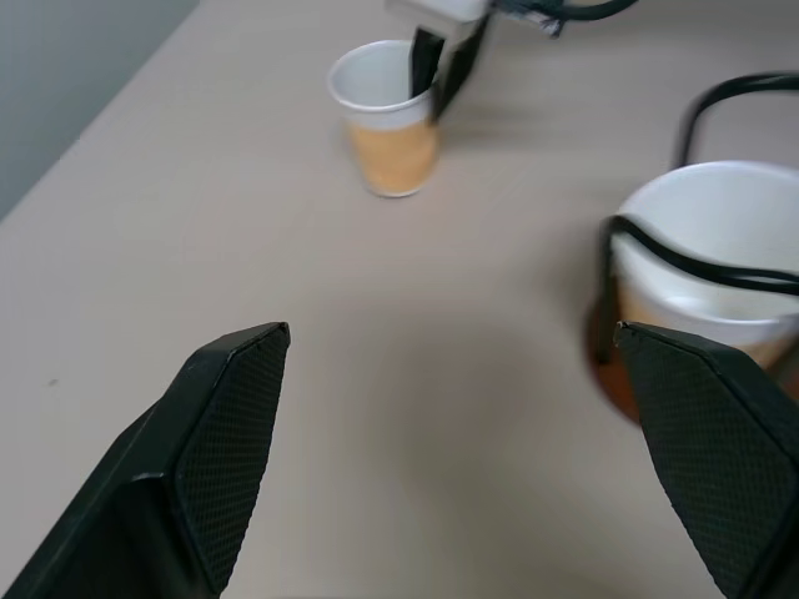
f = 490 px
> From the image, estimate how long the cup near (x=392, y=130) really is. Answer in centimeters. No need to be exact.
approximately 10 centimeters
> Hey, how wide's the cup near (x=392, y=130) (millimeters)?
approximately 59 millimeters
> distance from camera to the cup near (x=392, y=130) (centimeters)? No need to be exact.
approximately 32 centimeters
